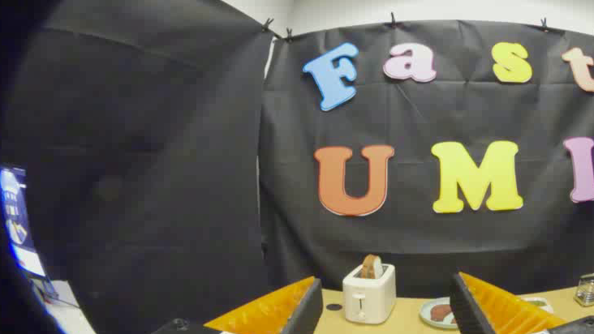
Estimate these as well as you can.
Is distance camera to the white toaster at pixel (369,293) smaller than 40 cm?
no

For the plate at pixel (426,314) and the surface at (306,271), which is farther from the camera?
Looks like the surface at (306,271).

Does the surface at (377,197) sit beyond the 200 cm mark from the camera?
no

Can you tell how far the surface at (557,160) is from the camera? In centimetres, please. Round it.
Somewhere near 63 cm.

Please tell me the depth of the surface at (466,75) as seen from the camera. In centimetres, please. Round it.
Maybe 89 cm.

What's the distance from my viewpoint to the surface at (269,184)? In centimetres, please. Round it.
Estimated at 113 cm.

